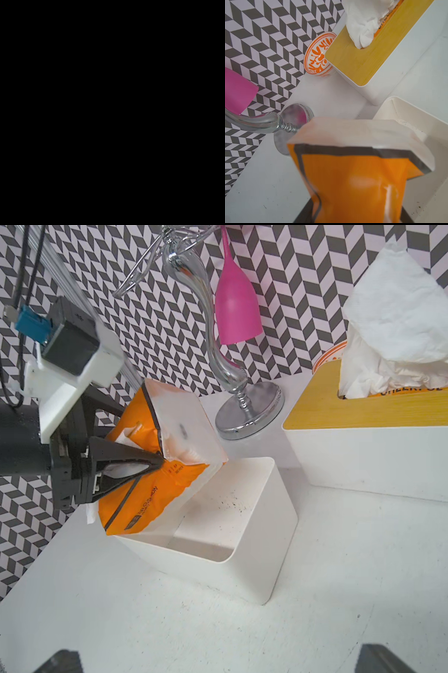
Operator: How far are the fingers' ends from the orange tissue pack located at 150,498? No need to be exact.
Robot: 225 millimetres
